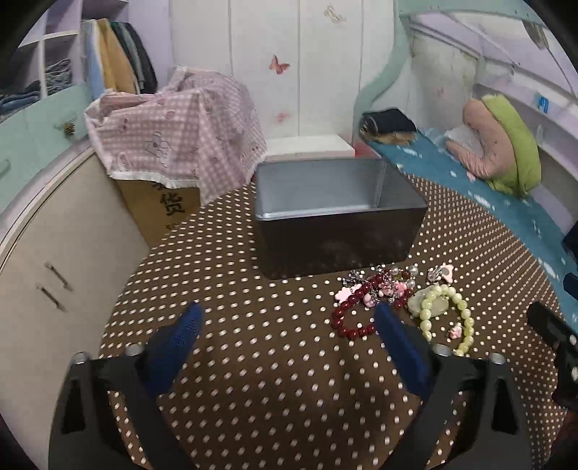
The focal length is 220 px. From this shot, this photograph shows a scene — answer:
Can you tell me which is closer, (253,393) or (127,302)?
(253,393)

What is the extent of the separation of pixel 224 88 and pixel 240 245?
0.898 meters

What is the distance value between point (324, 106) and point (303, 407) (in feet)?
5.038

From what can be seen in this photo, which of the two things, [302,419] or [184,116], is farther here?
[184,116]

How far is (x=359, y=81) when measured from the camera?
1.137m

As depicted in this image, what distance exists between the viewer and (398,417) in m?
0.107

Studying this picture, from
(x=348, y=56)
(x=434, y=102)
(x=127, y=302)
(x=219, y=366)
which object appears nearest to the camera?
(x=219, y=366)

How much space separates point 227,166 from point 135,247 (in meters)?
0.568

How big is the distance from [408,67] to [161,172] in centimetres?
164.9

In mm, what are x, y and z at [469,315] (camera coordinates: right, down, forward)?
(161, 66, 146)

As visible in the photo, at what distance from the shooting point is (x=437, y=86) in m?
1.114

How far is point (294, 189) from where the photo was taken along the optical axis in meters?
0.242

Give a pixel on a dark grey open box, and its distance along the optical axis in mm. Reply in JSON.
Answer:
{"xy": [336, 213], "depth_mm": 153}

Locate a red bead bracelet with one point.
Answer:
(349, 318)

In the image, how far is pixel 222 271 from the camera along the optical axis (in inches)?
8.18

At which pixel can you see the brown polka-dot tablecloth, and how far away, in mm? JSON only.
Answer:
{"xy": [253, 325], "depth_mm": 169}

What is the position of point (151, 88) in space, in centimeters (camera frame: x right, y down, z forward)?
(-75.6, -84.2, 82.4)

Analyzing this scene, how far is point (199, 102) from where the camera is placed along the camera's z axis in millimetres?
531

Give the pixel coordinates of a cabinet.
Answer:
(54, 253)

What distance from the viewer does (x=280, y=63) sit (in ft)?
3.360

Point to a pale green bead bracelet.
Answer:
(448,318)

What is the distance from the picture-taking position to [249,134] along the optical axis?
1.073m
